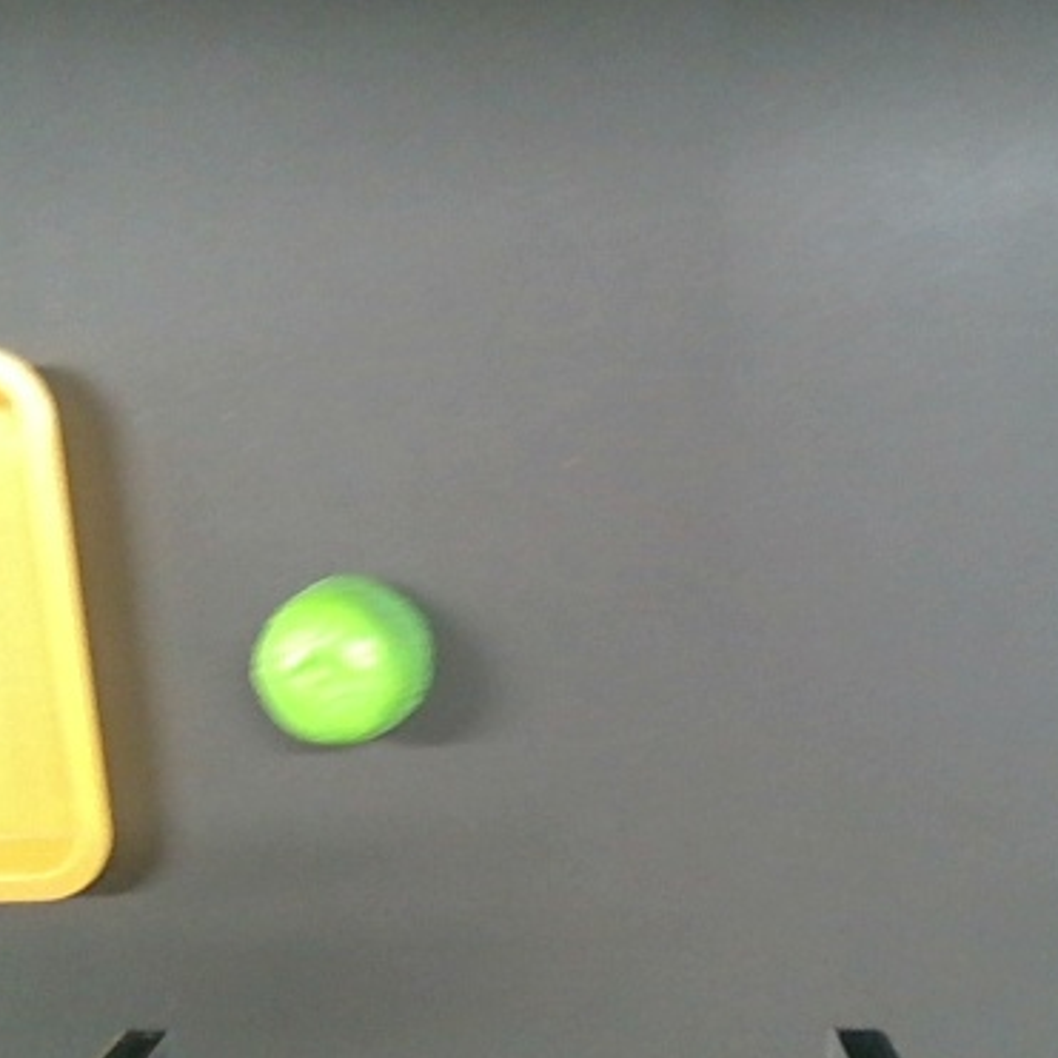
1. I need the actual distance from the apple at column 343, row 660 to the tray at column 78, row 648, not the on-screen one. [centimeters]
About 14.3 cm
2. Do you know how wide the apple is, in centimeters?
About 8.2 cm
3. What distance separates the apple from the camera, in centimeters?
About 47.3 cm
